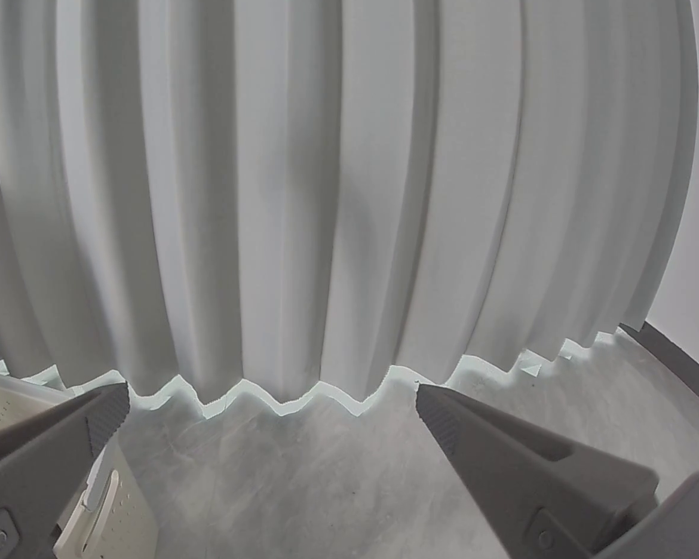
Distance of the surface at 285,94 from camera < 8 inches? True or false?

False.

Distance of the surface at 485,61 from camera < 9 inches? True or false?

False.

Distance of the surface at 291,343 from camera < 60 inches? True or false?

True.

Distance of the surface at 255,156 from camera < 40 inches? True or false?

True.

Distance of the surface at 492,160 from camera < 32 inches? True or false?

True.

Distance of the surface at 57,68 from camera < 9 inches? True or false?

False.

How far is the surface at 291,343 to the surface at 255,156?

16.2 inches

